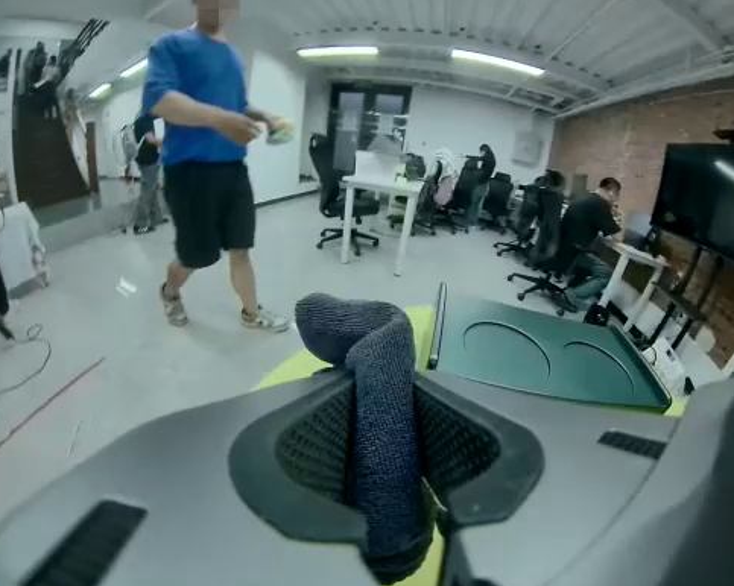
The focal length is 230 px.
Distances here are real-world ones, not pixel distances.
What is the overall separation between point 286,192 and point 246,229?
136.83 inches

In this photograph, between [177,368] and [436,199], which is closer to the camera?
[177,368]

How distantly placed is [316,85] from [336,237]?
402.2 cm

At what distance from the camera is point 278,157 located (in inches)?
133.64

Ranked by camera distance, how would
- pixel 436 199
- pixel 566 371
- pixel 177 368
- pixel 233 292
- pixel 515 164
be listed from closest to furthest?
1. pixel 566 371
2. pixel 177 368
3. pixel 233 292
4. pixel 436 199
5. pixel 515 164

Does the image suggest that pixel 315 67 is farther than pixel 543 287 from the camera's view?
Yes

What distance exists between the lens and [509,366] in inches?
7.07

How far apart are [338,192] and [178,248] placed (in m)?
1.563

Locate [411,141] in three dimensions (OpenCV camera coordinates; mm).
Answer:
(961, -3312, 4343)

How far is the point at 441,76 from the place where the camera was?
10.129ft

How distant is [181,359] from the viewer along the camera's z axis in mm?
1033

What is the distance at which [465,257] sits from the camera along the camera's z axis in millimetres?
2620

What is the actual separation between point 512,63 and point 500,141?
2304 millimetres

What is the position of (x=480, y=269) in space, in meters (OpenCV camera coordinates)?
(1.257, -0.238, 2.368)

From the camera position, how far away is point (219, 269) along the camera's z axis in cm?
177.5

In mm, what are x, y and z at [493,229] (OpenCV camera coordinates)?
(2531, -1215, 4118)

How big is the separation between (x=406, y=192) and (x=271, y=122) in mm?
1074

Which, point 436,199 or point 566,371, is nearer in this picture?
point 566,371

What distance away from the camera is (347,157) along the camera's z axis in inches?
190.40

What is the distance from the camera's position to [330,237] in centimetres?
233.6

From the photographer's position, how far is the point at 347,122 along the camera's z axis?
4.456 meters

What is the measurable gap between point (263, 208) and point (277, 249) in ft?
5.496

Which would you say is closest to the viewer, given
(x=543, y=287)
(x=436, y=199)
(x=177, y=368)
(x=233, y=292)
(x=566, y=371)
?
(x=566, y=371)
